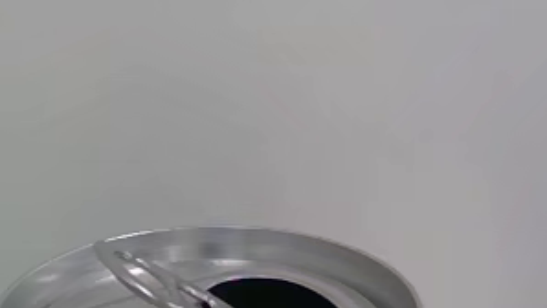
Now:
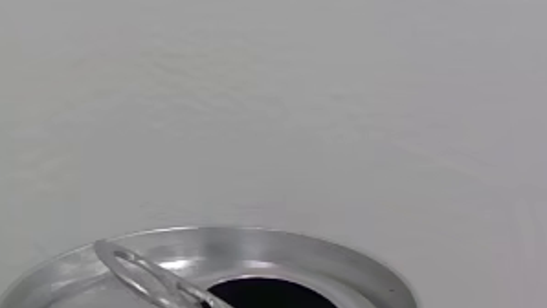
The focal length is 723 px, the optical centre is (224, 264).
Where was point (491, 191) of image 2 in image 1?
[256, 120]
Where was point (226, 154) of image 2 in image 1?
[144, 88]
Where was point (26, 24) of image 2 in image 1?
[71, 22]
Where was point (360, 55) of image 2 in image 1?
[200, 49]
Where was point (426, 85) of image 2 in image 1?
[227, 65]
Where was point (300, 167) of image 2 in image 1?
[174, 98]
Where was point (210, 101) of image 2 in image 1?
[139, 63]
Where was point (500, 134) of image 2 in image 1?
[259, 92]
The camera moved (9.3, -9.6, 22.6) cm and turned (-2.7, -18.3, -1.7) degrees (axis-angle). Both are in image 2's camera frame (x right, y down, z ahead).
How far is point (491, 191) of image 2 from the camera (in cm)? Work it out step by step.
In image 1: (256, 120)
Lens distortion: small
Without the rotation = (256, 120) rotated by (2.7, 18.3, 1.7) degrees = (506, 77)
Disparity in y = 77 - 191 = -114 px
Pixels from centre = 77 - 264 = -187 px
Depth = (focal length * move down - pixels from centre * move ahead) / disparity = (723 * (-9.6) - (-187) * 22.6) / (-114) = (-6940.8 - (-4226.2)) / (-114) = -2714.6 / (-114) = 23.8 cm
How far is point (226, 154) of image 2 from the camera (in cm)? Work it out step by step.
In image 1: (144, 88)
Lens distortion: small
Without the rotation = (144, 88) rotated by (2.7, 18.3, 1.7) degrees = (384, 49)
Disparity in x = 384 - 226 = 158 px
Pixels from centre = 384 - 224 = 160 px
Depth = (focal length * move right - pixels from centre * move ahead) / disparity = (723 * 9.3 - 160 * 22.6) / 158 = (6723.9 - 3616) / 158 = 3107.9 / 158 = 19.7 cm
